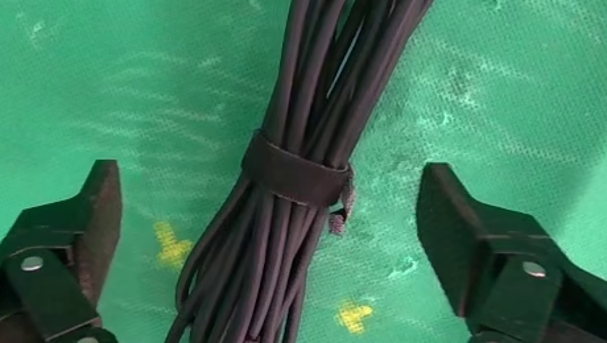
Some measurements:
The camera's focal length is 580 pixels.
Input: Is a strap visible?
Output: yes
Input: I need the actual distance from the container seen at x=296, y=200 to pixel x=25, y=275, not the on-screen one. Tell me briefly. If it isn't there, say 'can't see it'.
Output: can't see it
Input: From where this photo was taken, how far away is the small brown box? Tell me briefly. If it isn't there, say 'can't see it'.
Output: can't see it
